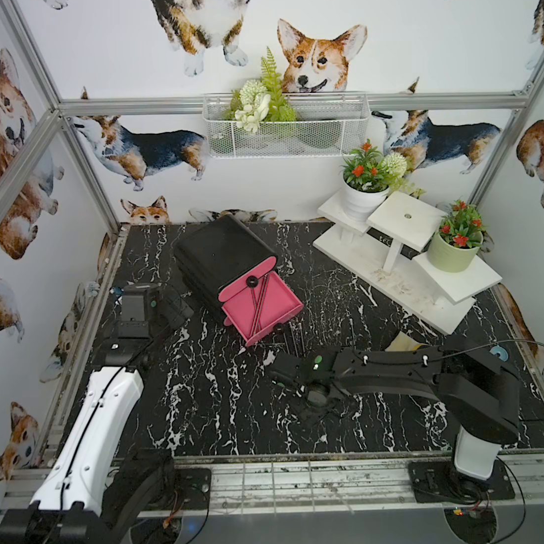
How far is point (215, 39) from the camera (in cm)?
84.7
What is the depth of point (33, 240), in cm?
84.7
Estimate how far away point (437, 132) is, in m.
1.041
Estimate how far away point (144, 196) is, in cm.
118.9
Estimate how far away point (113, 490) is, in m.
0.553
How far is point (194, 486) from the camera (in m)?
0.753
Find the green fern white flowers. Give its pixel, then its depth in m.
(254, 103), 0.811 m
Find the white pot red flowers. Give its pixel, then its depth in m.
(368, 176), 0.921 m
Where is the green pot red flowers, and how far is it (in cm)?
(454, 246), 83.3 cm
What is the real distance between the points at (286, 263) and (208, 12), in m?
0.665
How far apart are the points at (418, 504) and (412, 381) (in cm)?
40.6
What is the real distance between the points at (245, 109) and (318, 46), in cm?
23.6
